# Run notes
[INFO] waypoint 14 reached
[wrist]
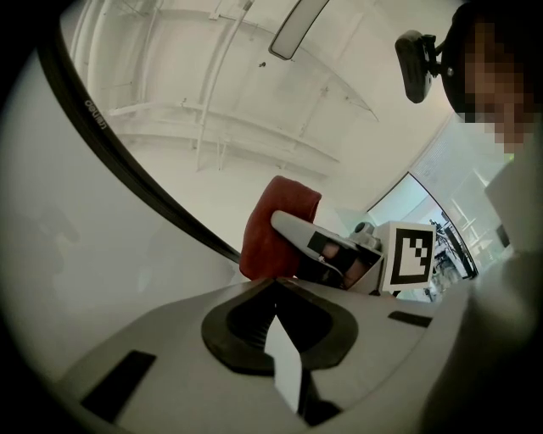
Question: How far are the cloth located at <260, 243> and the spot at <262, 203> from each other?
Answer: Approx. 2.1in.

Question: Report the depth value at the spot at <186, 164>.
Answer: Approx. 48.6in.

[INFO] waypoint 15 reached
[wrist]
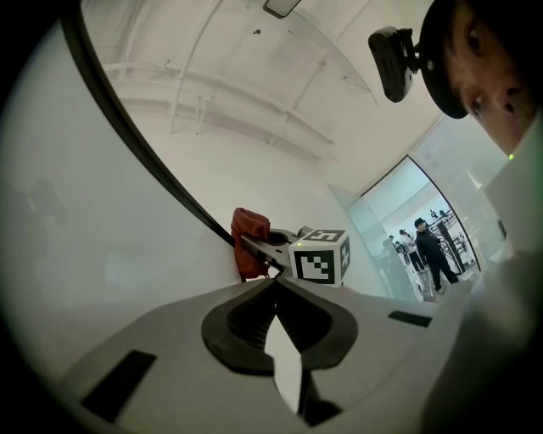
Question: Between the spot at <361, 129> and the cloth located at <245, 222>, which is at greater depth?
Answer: The spot at <361, 129>.

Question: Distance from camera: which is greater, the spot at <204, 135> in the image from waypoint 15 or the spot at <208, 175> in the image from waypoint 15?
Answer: The spot at <204, 135> in the image from waypoint 15.

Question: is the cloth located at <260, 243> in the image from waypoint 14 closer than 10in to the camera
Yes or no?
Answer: Yes.

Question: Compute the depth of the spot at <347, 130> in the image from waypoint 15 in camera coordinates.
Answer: Approx. 72.5in.

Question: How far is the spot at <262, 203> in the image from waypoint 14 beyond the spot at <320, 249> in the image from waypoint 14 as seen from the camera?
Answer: Approx. 1.7in.

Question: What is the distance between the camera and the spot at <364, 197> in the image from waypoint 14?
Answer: Approx. 72.4in.

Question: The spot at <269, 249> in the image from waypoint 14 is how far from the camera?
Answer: Approx. 6.5in.

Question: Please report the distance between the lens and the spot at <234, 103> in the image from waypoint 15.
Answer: Approx. 50.2in.

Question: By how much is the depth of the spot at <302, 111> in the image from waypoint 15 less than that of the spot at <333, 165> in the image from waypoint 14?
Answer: 25.8in.

